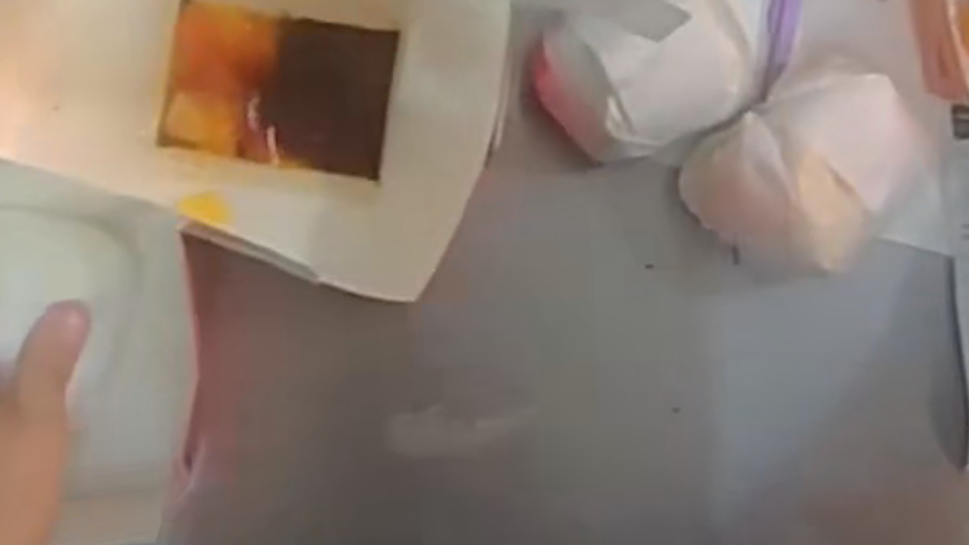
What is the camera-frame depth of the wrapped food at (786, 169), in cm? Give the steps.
Edges: (704, 228), (897, 88)
True size across the line of sight ≈ 9.4 cm
Apparent size = √((897 − 704)² + (228 − 88)²) = 238 px
Focal length ≈ 1210 px
Depth = focal length × true size ÷ apparent size = 1210 × 9.4 ÷ 238 = 47.8 cm
